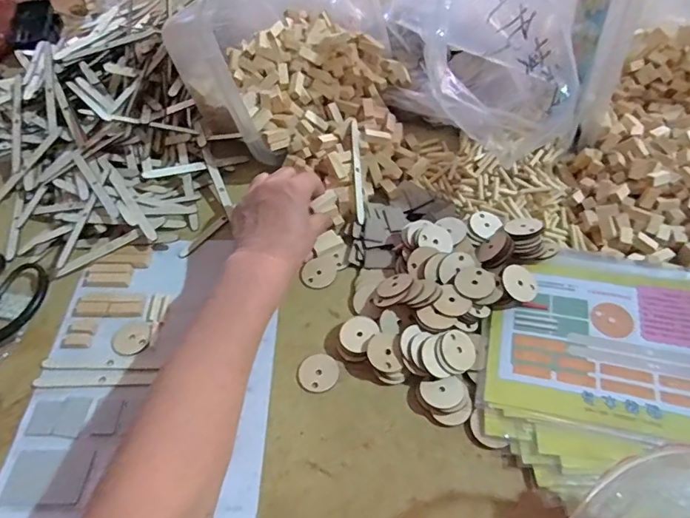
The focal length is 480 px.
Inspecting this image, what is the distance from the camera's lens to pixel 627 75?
1.946ft

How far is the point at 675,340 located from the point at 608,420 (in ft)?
0.33

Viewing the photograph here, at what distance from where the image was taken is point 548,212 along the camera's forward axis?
19.33 inches

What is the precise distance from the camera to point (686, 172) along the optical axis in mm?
478

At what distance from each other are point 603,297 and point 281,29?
0.47 m

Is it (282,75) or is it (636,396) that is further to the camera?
(282,75)

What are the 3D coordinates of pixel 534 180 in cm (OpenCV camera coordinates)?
(20.0, -8.3, 51.1)

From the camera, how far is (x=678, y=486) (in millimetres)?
338

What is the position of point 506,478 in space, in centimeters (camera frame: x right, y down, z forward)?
(12.0, 16.4, 36.0)

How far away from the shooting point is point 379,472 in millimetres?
362

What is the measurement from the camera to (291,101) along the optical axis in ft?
1.78

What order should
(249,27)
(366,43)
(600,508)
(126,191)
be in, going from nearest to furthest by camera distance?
(600,508) → (126,191) → (366,43) → (249,27)

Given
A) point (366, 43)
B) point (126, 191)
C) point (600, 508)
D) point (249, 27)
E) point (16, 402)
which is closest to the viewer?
point (600, 508)

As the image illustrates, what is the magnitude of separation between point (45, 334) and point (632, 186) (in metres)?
0.59

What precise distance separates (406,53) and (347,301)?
350 mm

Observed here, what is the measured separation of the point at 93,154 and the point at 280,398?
0.36 metres

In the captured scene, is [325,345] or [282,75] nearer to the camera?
[325,345]

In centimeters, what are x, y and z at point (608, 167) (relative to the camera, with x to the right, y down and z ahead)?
(27.2, -9.5, 49.9)

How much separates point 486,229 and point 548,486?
23.2 cm

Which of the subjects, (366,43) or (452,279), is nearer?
(452,279)

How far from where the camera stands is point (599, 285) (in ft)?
1.42

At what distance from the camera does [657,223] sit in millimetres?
473

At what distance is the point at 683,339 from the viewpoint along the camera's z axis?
1.307ft
